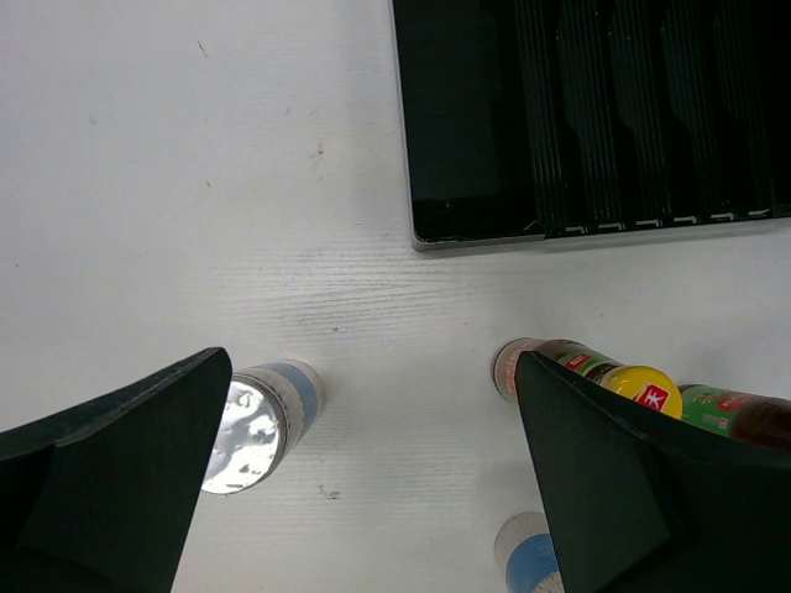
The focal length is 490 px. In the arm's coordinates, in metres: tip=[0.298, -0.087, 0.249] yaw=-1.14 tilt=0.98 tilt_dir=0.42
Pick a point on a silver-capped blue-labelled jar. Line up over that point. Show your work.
Silver-capped blue-labelled jar: at (253, 420)
Going straight down, the gripper lands at: (378, 354)
Gap right in the picture ≈ -0.059 m
Gap up in the picture ≈ -0.031 m
Picture right, in the arm's axes = (cos(yaw), sin(yaw)) = (cos(-1.14), sin(-1.14)) = (0.418, -0.909)
Picture up, in the arm's axes = (-sin(yaw), cos(yaw)) = (0.909, 0.418)
Move = gap right * picture right + gap up * picture up = -0.059 * (0.418, -0.909) + (-0.031) * (0.909, 0.418) = (-0.053, 0.041) m
Target = tip + move = (0.298, -0.087) + (-0.053, 0.041) = (0.245, -0.046) m
Length of the move = sqrt((-0.053)^2 + 0.041^2) = 0.067 m
Lined up already (within 0.02 m)? 0.067 >= 0.02, so no
